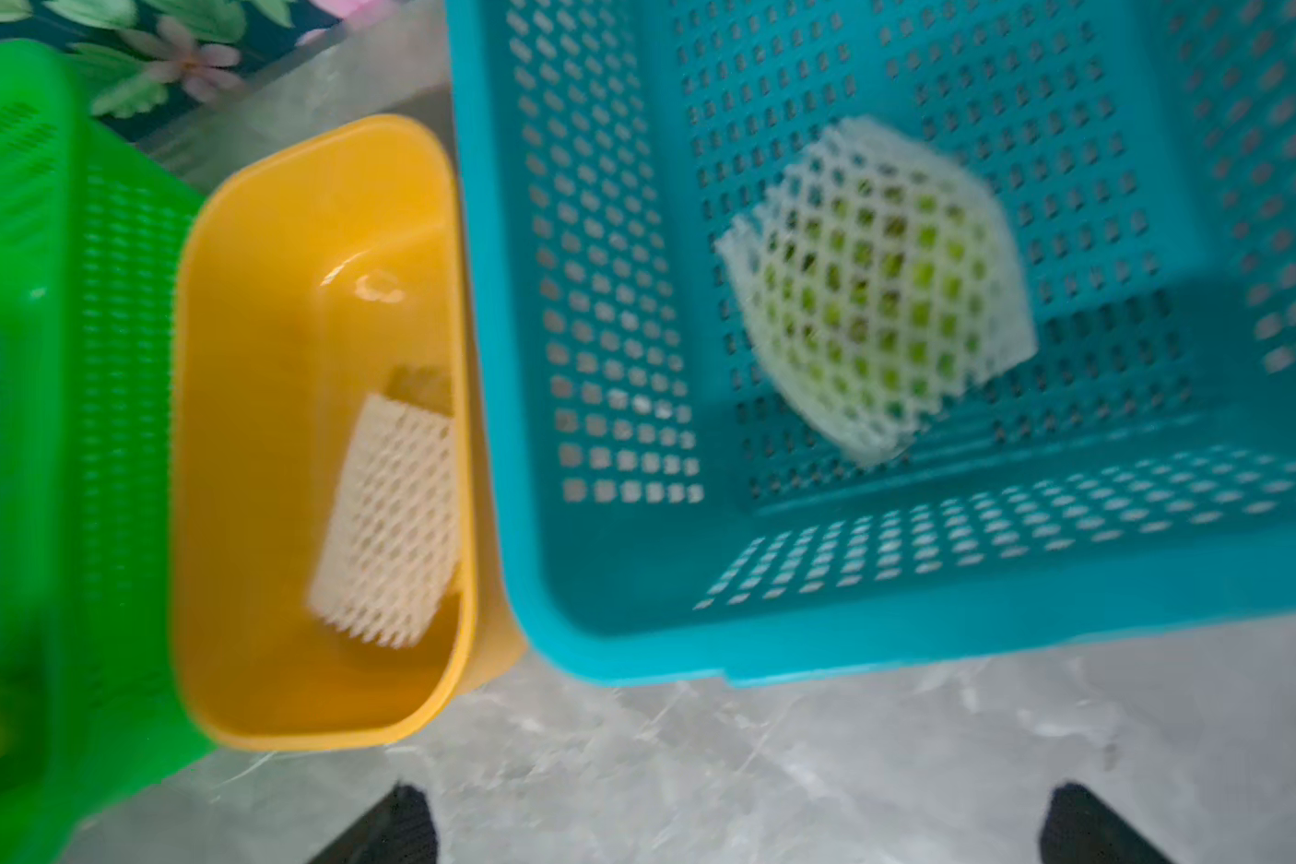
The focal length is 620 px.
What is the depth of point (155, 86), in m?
0.410
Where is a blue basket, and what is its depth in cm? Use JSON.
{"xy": [1260, 122], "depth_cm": 19.2}
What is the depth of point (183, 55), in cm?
39.4
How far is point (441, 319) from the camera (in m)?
0.327
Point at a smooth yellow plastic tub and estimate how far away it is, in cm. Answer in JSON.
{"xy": [320, 283], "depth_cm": 34.5}
